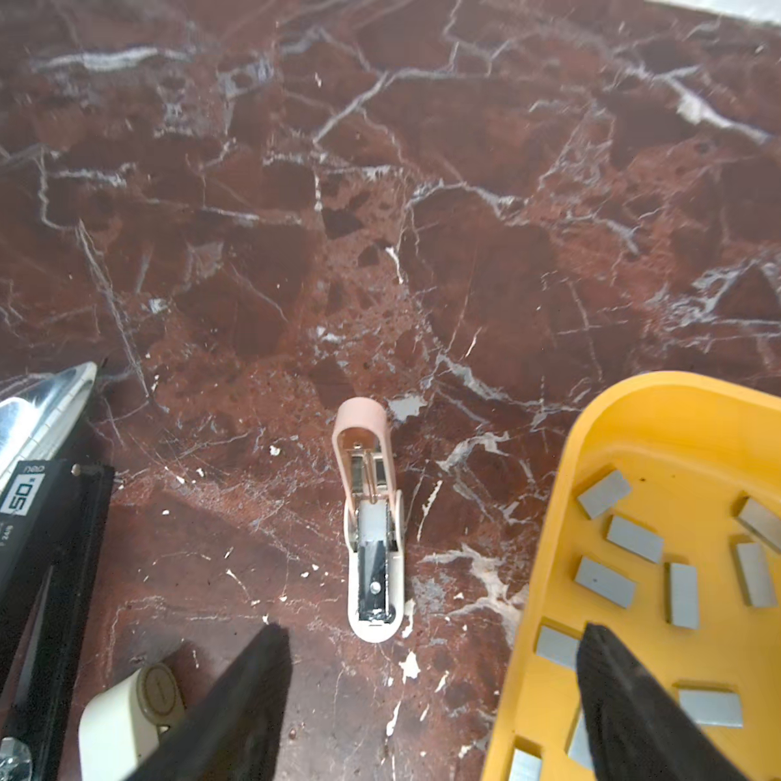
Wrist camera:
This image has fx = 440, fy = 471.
Suppose the left side of the image were blacked out. Would the staples be hidden?
A: no B: yes
A: no
After spinning the image half a turn, is the yellow tray seen at (544,554) on the right-hand side?
A: yes B: no
B: no
